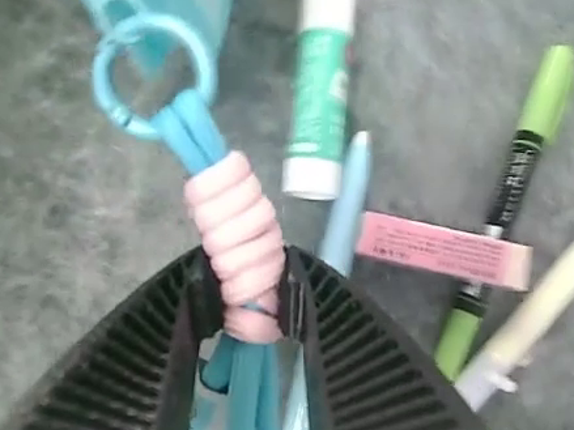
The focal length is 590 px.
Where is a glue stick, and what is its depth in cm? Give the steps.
Pixel: (327, 5)
Opposite edges: (294, 83), (346, 89)
Size in the image = sqrt((346 - 294)**2 + (89 - 83)**2) = 52 px
Real size ~ 1.8 cm
Depth = focal length * real size / size in the image = 590 * 1.8 / 52 = 20.4 cm
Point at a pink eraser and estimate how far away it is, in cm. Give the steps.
Pixel: (475, 258)
Opposite edges: (361, 232), (530, 270)
Size in the image = sqrt((530 - 361)**2 + (270 - 232)**2) = 173 px
Real size ~ 6.0 cm
Depth = focal length * real size / size in the image = 590 * 6.0 / 173 = 20.5 cm
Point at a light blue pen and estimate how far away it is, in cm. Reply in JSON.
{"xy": [344, 216], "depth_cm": 20.8}
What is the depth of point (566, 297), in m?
0.224
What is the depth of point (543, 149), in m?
0.239
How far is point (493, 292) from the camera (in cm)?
22.8
